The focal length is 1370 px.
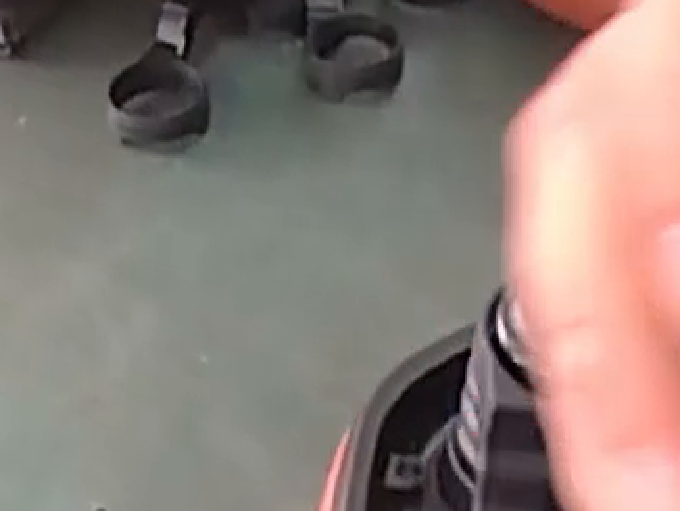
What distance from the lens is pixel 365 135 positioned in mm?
547

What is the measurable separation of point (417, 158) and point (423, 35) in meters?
0.067

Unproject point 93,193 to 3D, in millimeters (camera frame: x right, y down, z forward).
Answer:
(-95, -24, 521)

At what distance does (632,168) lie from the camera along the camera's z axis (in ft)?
0.497

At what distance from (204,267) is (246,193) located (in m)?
0.049

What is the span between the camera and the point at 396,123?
1.807ft

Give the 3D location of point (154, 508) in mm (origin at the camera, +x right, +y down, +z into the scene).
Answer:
(-56, 77, 416)

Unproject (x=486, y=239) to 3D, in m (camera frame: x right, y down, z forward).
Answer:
(0.055, -0.006, 0.515)

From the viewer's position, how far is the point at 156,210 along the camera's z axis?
0.513 meters

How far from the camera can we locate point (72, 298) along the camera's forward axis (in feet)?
1.565

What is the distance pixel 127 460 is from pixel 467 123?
207 millimetres

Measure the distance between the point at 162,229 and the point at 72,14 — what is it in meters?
0.131

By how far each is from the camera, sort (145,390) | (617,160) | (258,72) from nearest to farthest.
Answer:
(617,160), (145,390), (258,72)

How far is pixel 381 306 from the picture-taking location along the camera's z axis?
0.482 meters

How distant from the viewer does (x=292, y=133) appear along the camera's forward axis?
54.8 cm

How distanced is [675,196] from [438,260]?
1.173 ft

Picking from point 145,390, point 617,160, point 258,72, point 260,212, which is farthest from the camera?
point 258,72

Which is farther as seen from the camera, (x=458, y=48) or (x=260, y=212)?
(x=458, y=48)

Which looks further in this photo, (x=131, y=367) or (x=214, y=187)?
(x=214, y=187)

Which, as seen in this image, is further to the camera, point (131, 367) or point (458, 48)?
point (458, 48)

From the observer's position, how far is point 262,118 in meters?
0.552

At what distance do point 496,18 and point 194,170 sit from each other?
15.2 cm

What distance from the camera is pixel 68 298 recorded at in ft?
1.564
